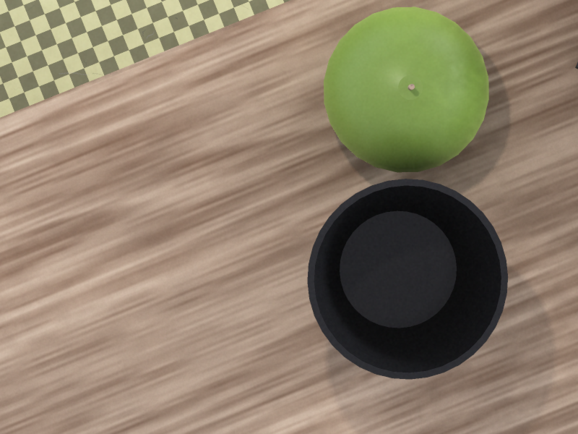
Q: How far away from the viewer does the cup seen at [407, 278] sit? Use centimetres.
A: Roughly 97 centimetres
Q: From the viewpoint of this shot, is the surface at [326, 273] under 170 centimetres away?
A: Yes
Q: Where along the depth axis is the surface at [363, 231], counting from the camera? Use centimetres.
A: Roughly 97 centimetres
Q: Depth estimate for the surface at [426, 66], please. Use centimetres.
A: Roughly 91 centimetres
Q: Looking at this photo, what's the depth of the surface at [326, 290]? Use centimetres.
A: Roughly 93 centimetres
